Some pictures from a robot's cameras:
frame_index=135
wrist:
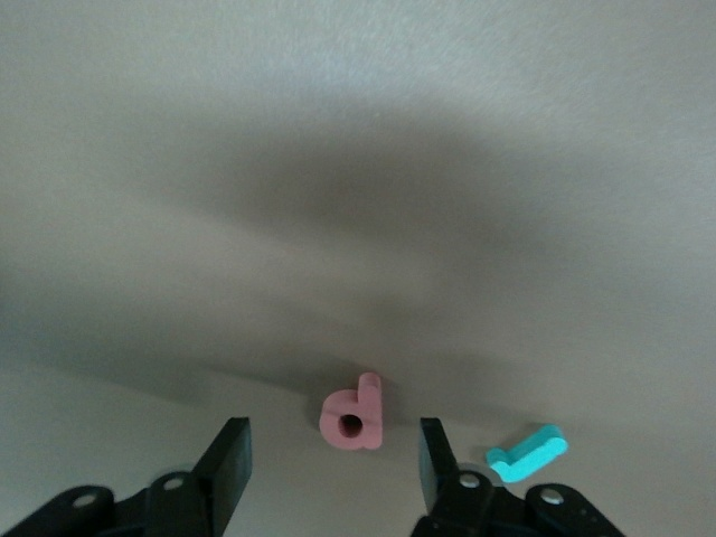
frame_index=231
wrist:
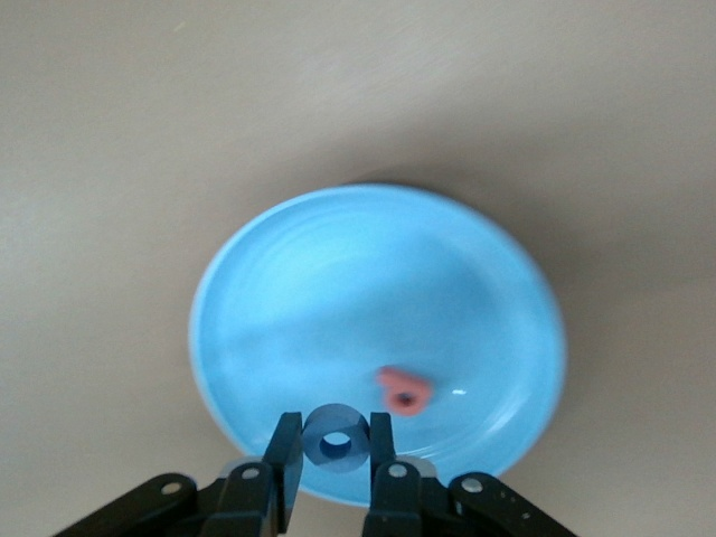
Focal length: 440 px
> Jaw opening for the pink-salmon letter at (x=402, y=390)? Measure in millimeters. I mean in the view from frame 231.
~29 millimeters
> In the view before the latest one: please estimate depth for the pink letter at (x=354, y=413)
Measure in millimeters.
~172 millimeters
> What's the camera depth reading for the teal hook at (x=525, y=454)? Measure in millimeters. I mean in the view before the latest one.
~177 millimeters
